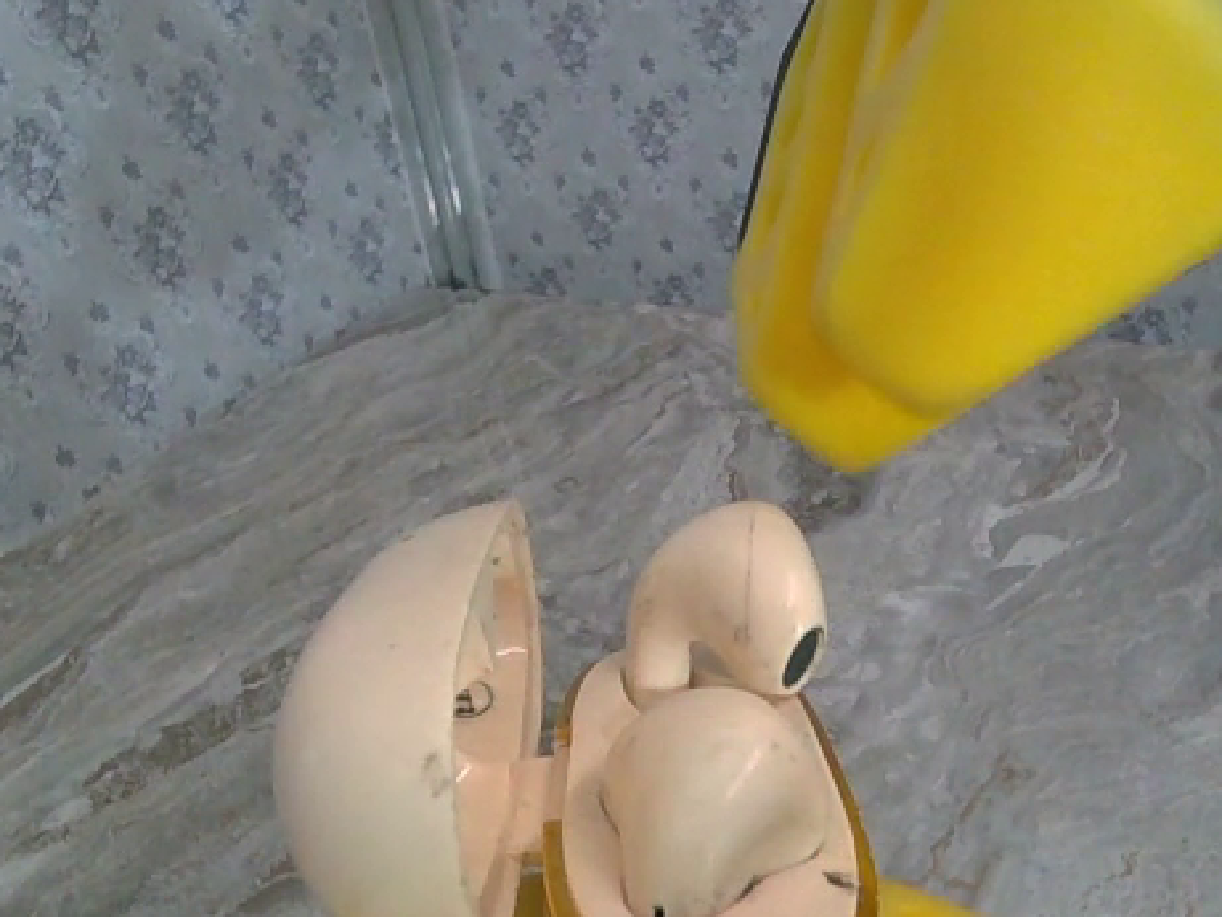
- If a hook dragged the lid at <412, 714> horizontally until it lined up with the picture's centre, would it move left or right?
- right
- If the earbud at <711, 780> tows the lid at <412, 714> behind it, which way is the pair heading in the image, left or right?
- right
